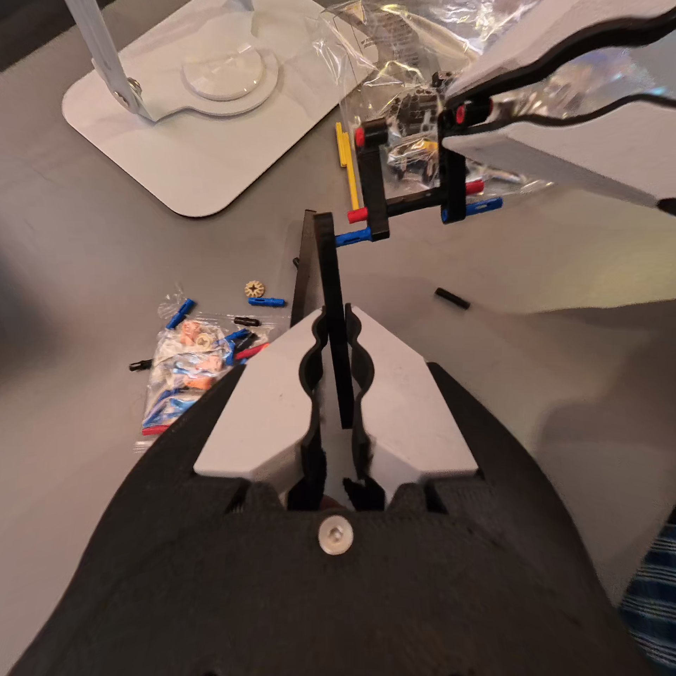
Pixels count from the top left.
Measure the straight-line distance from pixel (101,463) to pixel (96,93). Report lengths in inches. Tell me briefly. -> 11.1 inches
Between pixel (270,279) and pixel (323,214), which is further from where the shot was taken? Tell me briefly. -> Farther: pixel (270,279)
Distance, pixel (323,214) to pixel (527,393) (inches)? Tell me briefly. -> The distance is about 6.7 inches.
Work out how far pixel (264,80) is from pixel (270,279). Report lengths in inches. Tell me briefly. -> It's about 6.6 inches.
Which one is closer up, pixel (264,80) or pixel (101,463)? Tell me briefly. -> It's pixel (101,463).
